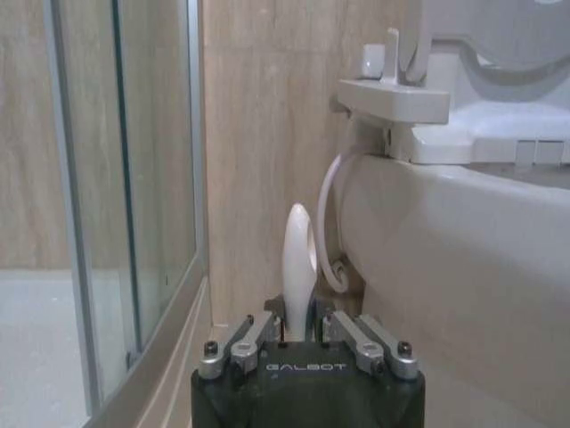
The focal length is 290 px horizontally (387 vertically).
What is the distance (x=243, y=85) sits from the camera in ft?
2.526

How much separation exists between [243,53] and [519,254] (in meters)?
0.686

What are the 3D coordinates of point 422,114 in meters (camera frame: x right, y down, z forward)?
(0.146, -0.083, 0.308)

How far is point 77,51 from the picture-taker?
348 mm

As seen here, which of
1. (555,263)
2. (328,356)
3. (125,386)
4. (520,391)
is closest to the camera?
(328,356)

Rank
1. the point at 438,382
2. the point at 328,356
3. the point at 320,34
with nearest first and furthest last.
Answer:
the point at 328,356 → the point at 438,382 → the point at 320,34

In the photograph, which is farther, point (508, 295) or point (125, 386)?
point (125, 386)

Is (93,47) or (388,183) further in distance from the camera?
(388,183)

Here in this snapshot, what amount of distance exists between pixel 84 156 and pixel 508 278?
0.500 meters

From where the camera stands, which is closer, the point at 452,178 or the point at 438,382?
the point at 452,178

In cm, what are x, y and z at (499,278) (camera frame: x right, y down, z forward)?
(22.8, 4.9, 30.7)

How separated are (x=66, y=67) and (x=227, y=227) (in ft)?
1.645

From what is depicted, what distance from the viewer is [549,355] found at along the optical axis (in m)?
0.285

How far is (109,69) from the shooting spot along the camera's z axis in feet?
1.253

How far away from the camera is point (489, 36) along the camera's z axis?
0.455 m

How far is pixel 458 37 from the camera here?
1.496ft

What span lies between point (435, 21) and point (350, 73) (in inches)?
13.55

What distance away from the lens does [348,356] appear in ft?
0.439

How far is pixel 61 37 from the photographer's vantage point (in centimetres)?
32.8

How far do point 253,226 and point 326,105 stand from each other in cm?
31.8

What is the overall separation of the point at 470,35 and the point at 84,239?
1.978 ft

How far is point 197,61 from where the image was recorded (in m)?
0.738

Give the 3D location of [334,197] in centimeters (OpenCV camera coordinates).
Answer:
(12.2, -3.9, 73.8)
